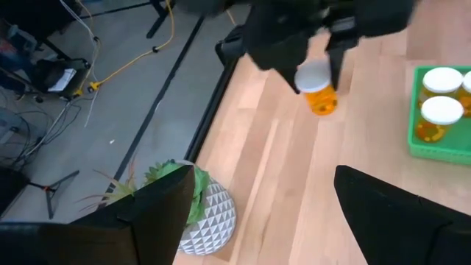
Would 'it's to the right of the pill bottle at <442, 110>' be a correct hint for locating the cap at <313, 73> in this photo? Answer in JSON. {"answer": "no"}
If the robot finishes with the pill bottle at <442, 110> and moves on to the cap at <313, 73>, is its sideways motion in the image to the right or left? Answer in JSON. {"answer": "left"}
